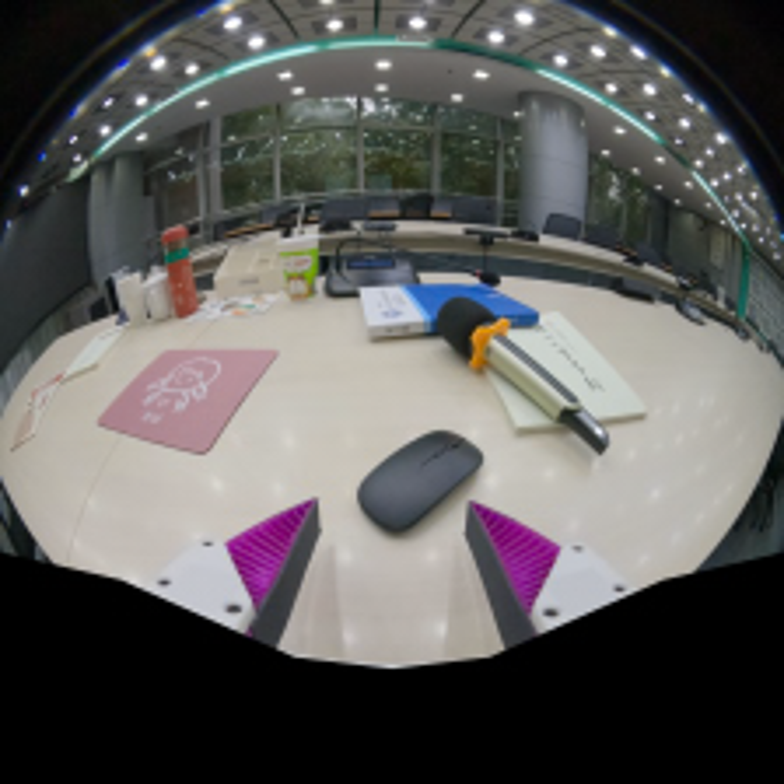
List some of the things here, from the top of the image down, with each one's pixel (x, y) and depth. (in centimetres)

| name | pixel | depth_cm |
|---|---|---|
| black office chair | [414, 208] | 254.1 |
| black office chair | [379, 208] | 392.7 |
| black office chair | [463, 208] | 277.6 |
| black office chair | [351, 208] | 237.2 |
| black office chair | [561, 225] | 269.7 |
| black office chair | [603, 236] | 283.5 |
| orange bottle | [176, 239] | 49.7 |
| beige box | [250, 267] | 67.4 |
| black desk device | [348, 278] | 62.2 |
| white cup | [155, 288] | 53.3 |
| microphone with black foam | [467, 323] | 36.0 |
| cream notebook | [551, 341] | 43.8 |
| pink mouse pad | [183, 400] | 33.1 |
| black computer mouse | [425, 470] | 23.0 |

